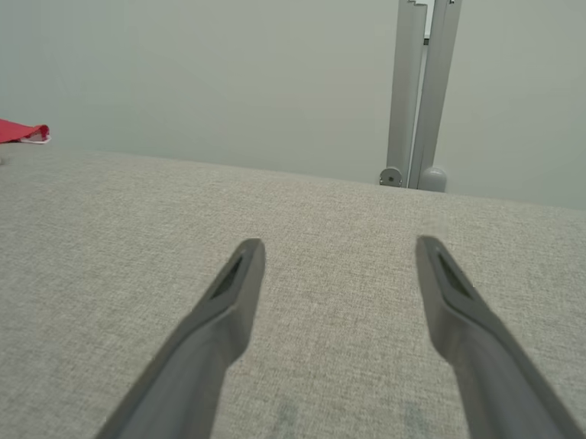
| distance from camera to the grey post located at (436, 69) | 0.493m |
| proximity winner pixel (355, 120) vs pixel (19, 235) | pixel (19, 235) |
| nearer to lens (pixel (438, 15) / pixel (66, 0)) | pixel (438, 15) |
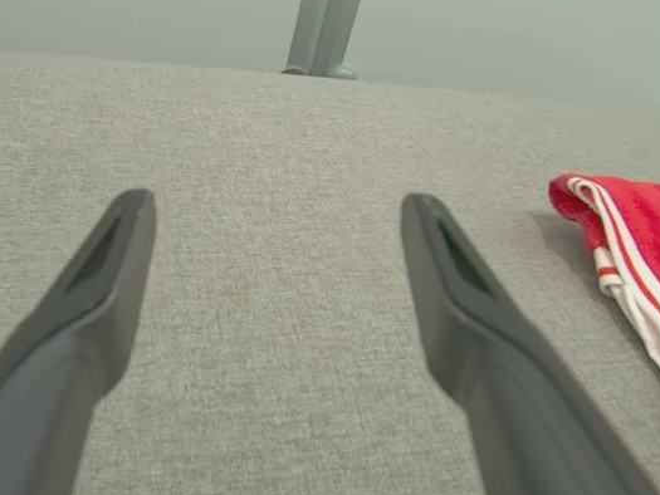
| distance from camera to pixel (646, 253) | 0.282m |
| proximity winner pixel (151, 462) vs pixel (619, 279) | pixel (151, 462) |
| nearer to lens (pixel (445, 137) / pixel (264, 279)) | pixel (264, 279) |
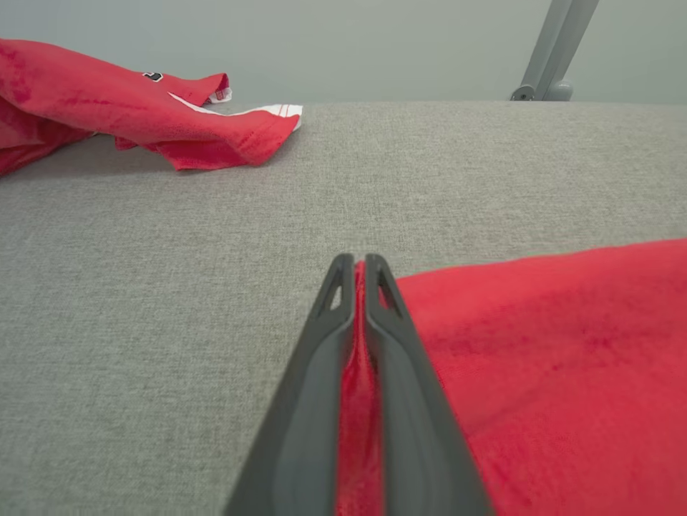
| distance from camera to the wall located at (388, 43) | 0.496m |
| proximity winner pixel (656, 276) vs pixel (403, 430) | pixel (403, 430) |
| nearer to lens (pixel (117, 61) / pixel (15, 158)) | pixel (15, 158) |
